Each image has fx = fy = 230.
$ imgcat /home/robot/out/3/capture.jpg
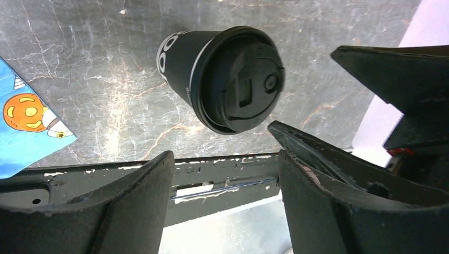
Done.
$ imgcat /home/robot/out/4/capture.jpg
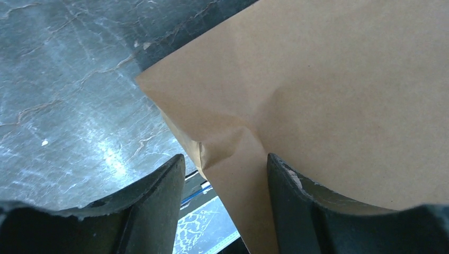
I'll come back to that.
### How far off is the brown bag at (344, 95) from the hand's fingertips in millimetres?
97 mm

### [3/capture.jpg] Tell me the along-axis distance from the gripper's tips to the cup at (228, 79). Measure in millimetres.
44 mm

